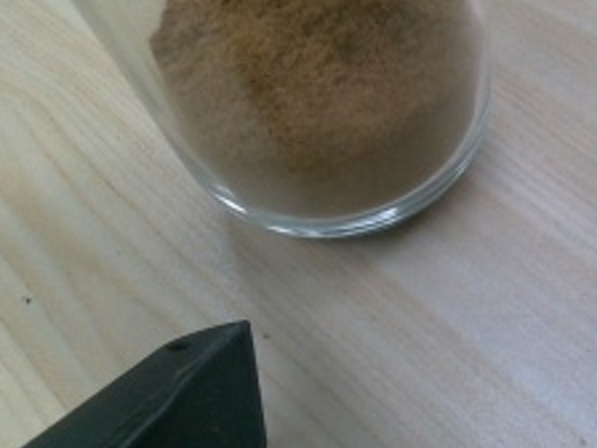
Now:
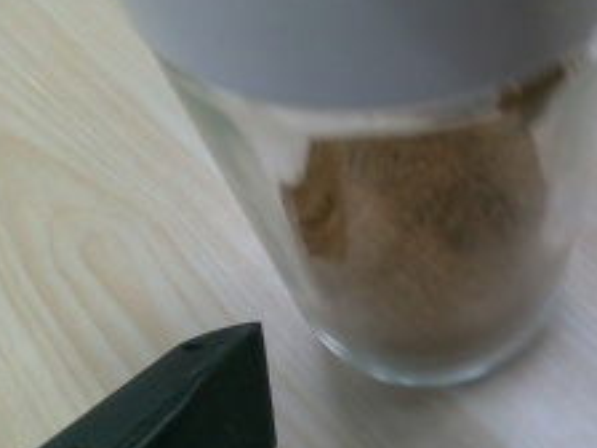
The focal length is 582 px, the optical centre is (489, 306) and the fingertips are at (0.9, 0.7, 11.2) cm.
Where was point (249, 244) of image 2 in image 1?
[139, 115]
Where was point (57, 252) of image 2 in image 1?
out of view
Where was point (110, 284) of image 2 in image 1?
out of view
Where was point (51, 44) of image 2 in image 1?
out of view
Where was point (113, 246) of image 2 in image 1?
out of view
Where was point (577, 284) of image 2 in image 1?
[506, 137]
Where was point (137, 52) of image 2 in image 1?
out of view
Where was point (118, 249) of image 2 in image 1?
out of view
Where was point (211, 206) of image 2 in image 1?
[99, 80]
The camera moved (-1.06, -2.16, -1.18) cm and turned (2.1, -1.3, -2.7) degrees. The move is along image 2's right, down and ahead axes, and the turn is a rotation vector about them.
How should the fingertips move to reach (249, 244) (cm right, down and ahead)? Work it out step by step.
Same point in image 1: (139, 115)
Lens distortion: small
Without the rotation = (139, 115) rotated by (-2.1, 1.3, 2.7) degrees = (169, 125)
Disparity in y = 125 - 244 = -119 px
Pixels from centre = 125 - 306 = -181 px
Depth = (focal length × move down - pixels from centre × move ahead) / disparity = (582 × (-2.16) - (-181) × (-1.18)) / (-119) = (-1257.12 - 213.58) / (-119) = -1470.7 / (-119) = 12.4 cm
Right of the camera = (x - centre x) × depth / focal length = (249 - 489) × 12.4 / 582 = -5.1 cm
Down from the camera = (y - centre y) × depth / focal length = (244 - 306) × 12.4 / 582 = -1.3 cm
Offset = (right, down, depth) - fingertips = (-5.1, -1.3, 12.4) - (0.9, 0.7, 11.2) = (-6.0, -2.0, 1.2) cm
Between the fingers? no
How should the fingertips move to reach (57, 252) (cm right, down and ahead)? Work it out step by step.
Same point in image 1: out of view, so can't triangulate
Depth ≈ 12.3 cm
Right of the camera = (x - centre x) × depth / focal length = (57 - 489) × 12.3 / 582 = -9.1 cm
Down from the camera = (y - centre y) × depth / focal length = (252 - 306) × 12.3 / 582 = -1.1 cm
Offset = (right, down, depth) - fingertips = (-9.1, -1.1, 12.3) - (0.9, 0.7, 11.2) = (-10.0, -1.8, 1.1) cm
Between the fingers? no
